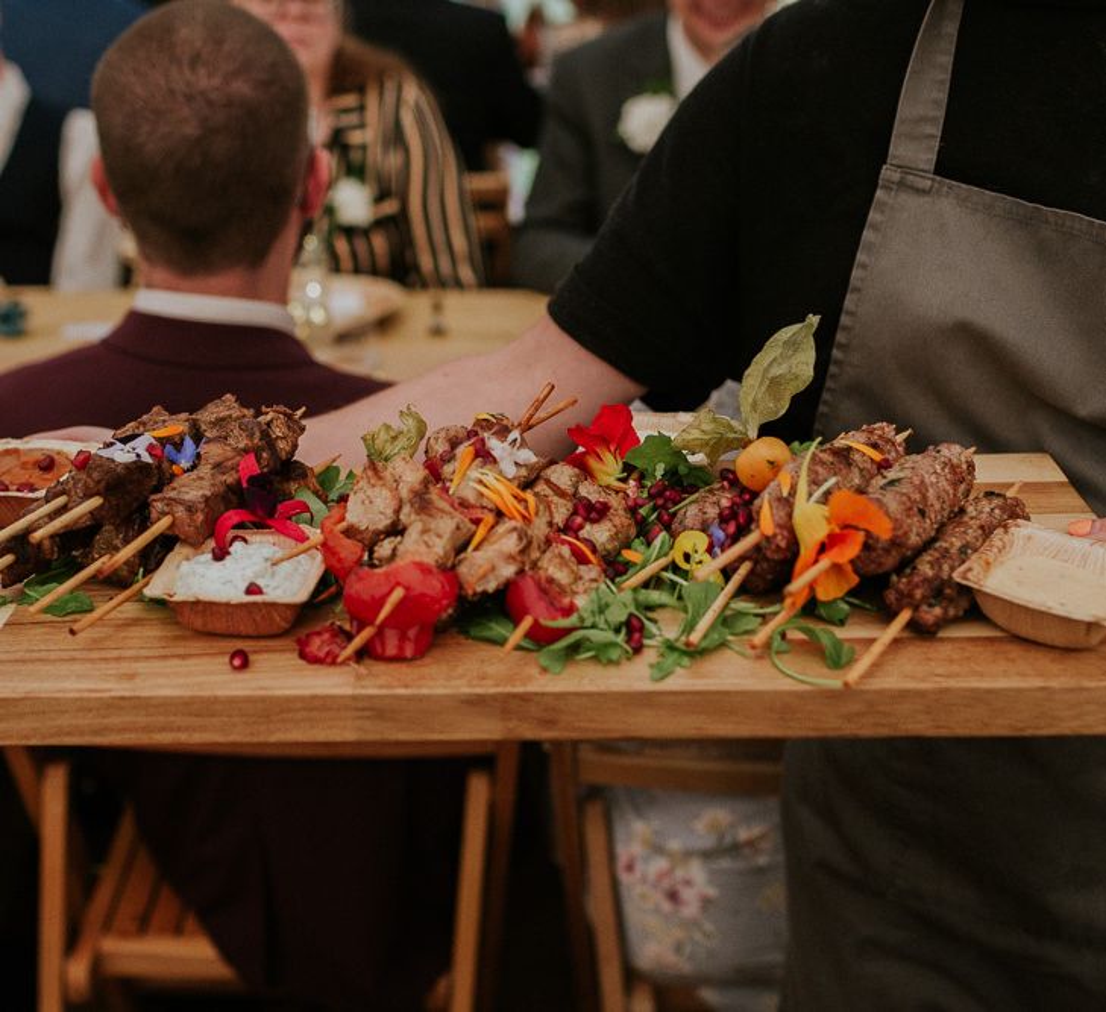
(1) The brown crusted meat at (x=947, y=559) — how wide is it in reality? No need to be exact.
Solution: approx. 34 millimetres
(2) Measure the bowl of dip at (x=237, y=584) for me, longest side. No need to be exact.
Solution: approx. 91 millimetres
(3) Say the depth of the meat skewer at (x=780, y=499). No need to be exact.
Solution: approx. 876 millimetres
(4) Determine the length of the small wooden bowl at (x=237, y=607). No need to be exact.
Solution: approx. 86 millimetres
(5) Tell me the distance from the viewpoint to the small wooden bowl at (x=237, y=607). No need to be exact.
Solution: approx. 856 millimetres
